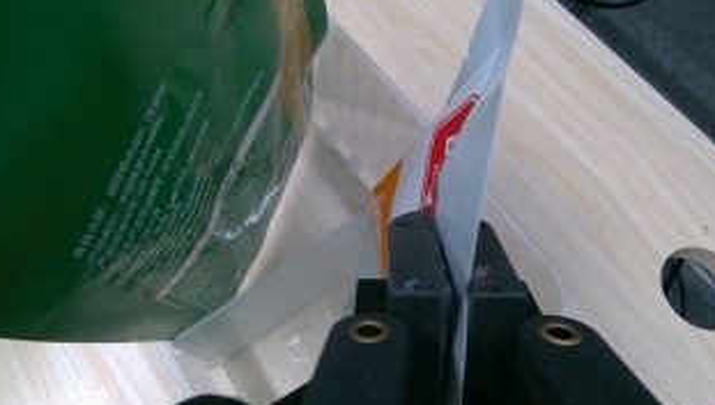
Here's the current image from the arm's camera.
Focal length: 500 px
The vector from the spot at <226, 367> to the green pouch seen at <95, 111> has a length of 206 mm.
The image puts the green pouch seen at <95, 111> at a depth of 85 mm.
Of the spot at <677, 390> and the spot at <127, 164>, nearest the camera position is the spot at <127, 164>.
From the look of it, the spot at <667, 173> is 309 mm from the camera.
The offset in depth of the spot at <214, 383> relative to the spot at <134, 148> is 160 mm.
Looking at the spot at <226, 367> and the spot at <267, 111>, the one further back is the spot at <226, 367>.
From the spot at <214, 383> to the spot at <677, 390> it is 245 mm.
